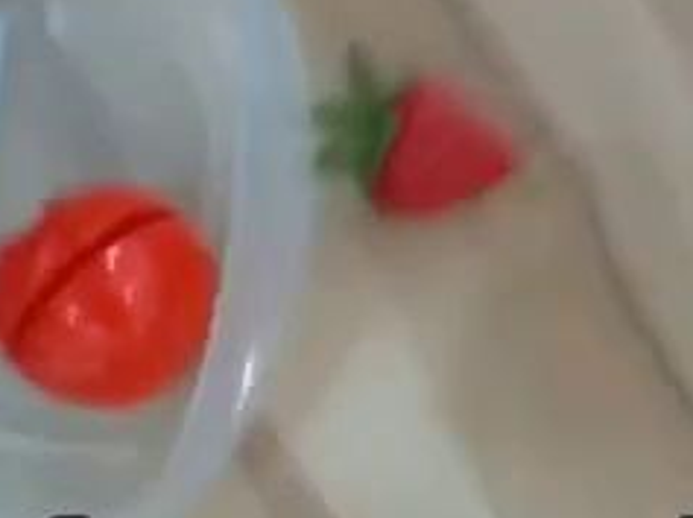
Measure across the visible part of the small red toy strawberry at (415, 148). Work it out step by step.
Actual size ≈ 4.7 cm
Opposite edges: (332, 101), (487, 189)
Apparent size = √((487 - 332)² + (189 - 101)²) = 178 px
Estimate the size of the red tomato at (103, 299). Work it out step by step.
Actual size ≈ 5.2 cm
Opposite edges: (22, 368), (193, 225)
Apparent size = √((193 - 22)² + (368 - 225)²) = 223 px
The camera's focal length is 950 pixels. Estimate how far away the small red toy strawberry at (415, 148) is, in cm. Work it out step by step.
Distance = focal length · actual size / apparent size = 950 · 4.7 / 178 = 25.1 cm
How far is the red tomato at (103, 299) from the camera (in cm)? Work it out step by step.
Distance = focal length · actual size / apparent size = 950 · 5.2 / 223 = 22.2 cm
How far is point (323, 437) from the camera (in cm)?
25.3
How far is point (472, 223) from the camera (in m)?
0.24
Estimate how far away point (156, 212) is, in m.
0.21
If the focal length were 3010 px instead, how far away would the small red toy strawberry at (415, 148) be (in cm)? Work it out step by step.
Distance = focal length · actual size / apparent size = 3010 · 4.7 / 178 = 79.5 cm
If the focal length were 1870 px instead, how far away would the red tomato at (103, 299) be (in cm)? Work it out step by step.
Distance = focal length · actual size / apparent size = 1870 · 5.2 / 223 = 43.6 cm
